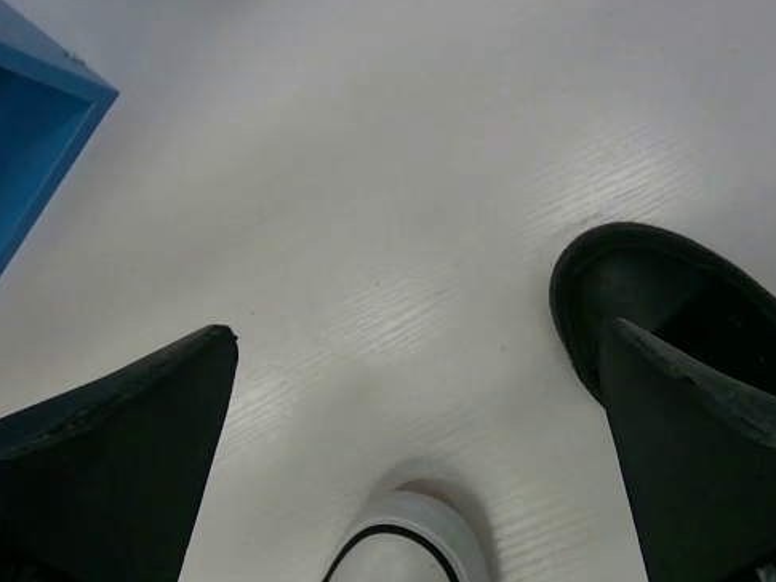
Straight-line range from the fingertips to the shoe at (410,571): 18.5 centimeters.
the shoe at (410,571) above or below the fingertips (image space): Below.
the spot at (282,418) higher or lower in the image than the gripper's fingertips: Lower.
